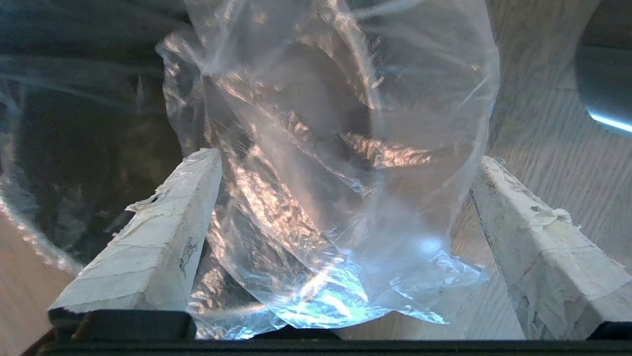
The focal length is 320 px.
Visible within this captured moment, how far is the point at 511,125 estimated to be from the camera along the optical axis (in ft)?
1.281

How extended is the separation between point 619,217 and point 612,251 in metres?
0.056

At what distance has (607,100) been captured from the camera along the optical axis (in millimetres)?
326

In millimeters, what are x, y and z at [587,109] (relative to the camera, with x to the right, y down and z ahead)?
(318, -81, 364)

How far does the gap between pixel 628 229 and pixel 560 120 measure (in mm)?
195

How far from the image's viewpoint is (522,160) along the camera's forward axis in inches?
16.01

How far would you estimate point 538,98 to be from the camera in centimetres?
37.2

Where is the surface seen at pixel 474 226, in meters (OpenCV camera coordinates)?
(0.231, 0.069, 0.457)

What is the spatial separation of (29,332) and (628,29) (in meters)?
1.222

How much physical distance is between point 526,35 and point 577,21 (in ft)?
0.158

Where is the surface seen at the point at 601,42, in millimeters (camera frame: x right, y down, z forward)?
(290, -139, 317)

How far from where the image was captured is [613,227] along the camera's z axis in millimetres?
426

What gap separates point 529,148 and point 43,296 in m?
0.978

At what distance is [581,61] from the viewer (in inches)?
13.46

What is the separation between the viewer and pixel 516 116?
0.385 metres

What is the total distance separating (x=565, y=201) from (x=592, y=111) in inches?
4.97

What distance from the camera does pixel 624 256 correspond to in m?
0.441

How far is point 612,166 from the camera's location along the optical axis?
0.393m
